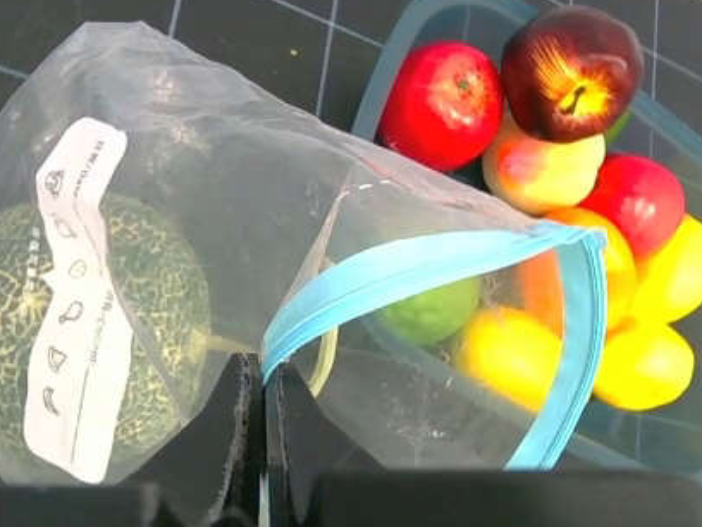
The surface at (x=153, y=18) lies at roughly 400 mm from the camera.
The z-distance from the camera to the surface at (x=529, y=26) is 405 mm.
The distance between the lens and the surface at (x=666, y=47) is 657 mm.
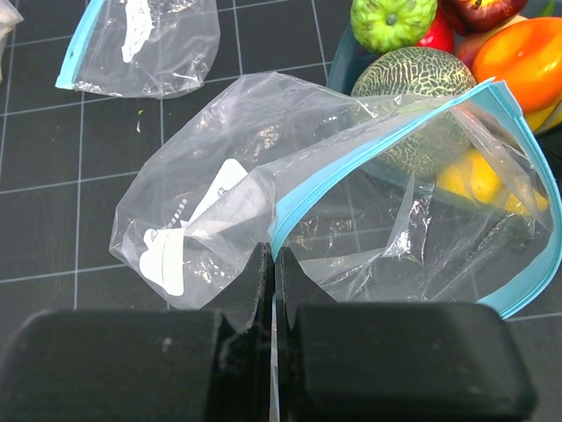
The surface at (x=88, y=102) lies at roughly 436 mm from the camera.
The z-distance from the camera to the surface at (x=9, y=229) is 399 mm.
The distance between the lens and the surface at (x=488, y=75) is 310 mm.
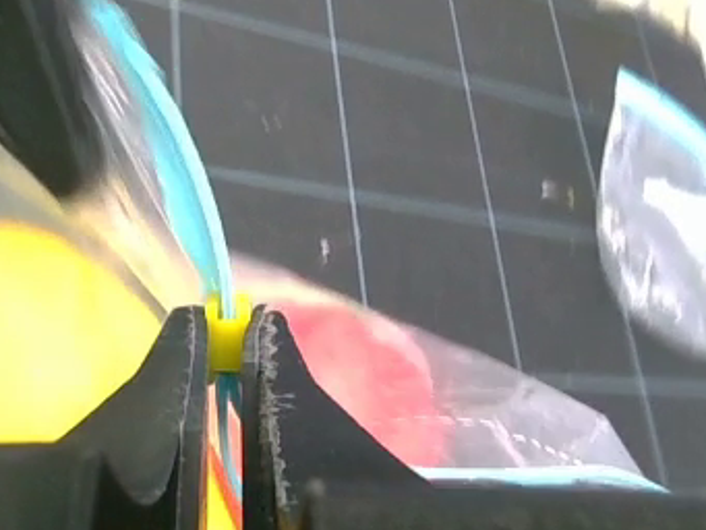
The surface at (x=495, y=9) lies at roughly 615 mm from the camera.
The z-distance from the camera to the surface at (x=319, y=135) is 477 mm.
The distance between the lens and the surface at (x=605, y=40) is 682 mm.
